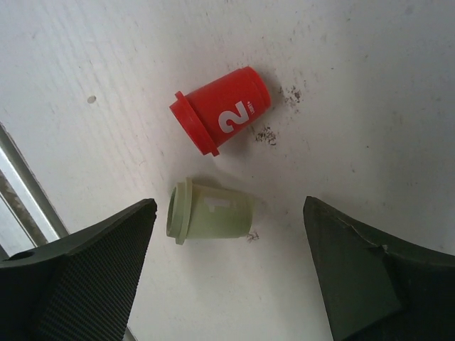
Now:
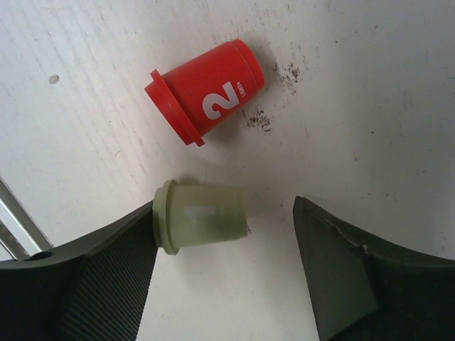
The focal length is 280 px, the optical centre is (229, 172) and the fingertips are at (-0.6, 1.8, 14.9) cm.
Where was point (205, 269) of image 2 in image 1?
[216, 273]
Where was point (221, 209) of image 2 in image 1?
[234, 205]
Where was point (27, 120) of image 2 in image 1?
[66, 134]
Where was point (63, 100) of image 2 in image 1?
[98, 117]
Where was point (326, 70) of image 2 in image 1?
[324, 92]
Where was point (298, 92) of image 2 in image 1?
[300, 111]
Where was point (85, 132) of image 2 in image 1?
[114, 144]
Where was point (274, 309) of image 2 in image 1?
[282, 314]
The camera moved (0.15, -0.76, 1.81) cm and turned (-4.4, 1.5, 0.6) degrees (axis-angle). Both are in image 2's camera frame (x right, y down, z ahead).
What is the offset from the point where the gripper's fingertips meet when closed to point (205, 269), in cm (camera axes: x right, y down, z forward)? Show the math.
In image 1: (216, 273)
Lens distortion: small
With the camera's turn undone = (216, 273) rotated by (4.4, -1.5, -0.6) degrees = (210, 250)
Disparity in y = 250 - 269 = -19 px
Pixels from centre = 250 - 172 = 78 px
Depth = (focal length * move down - pixels from centre * move ahead) / disparity = (280 * (-0.76) - 78 * 1.81) / (-19) = (-212.8 - 141.18) / (-19) = -353.98 / (-19) = 18.6 cm
Right of the camera = (x - centre x) * depth / focal length = (205 - 229) * 18.6 / 280 = -1.6 cm
Down from the camera = (y - centre y) * depth / focal length = (269 - 172) * 18.6 / 280 = 6.4 cm
Offset = (right, down, depth) - fingertips = (-1.6, 6.4, 18.6) - (-0.6, 1.8, 14.9) = (-1.0, 4.6, 3.7) cm
Between the fingers? no
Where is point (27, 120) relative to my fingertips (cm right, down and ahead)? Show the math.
In image 1: (66, 134)
Lens distortion: small
With the camera's turn undone = (66, 134) rotated by (4.4, -1.5, -0.6) degrees = (53, 113)
Disparity in x = 53 - 27 = 26 px
Pixels from centre = 53 - 229 = -176 px
Depth = (focal length * move right - pixels from centre * move ahead) / disparity = (280 * 0.15 - (-176) * 1.81) / 26 = (42 - (-318.56)) / 26 = 360.56 / 26 = 13.9 cm
Right of the camera ~ -10.2 cm
Down from the camera ~ -2.6 cm
Offset = (right, down, depth) - fingertips = (-10.2, -2.6, 13.9) - (-0.6, 1.8, 14.9) = (-9.6, -4.4, -1.0) cm
Between the fingers? no
